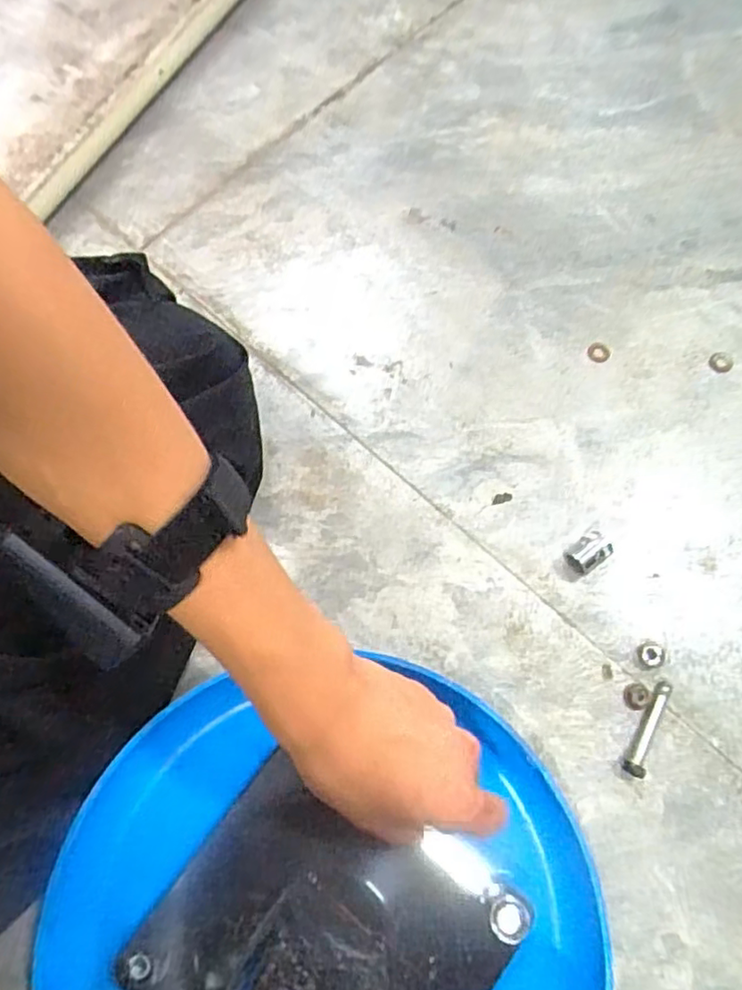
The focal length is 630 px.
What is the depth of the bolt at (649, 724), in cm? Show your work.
Edges: (662, 680), (632, 777)
True span: about 6.2 cm
Span in pixels = sqrt((662 - 632)^2 + (777 - 680)^2) = 102 px
Distance = focal length * true span / span in pixels = 630 * 6.2 / 102 = 38.3 cm
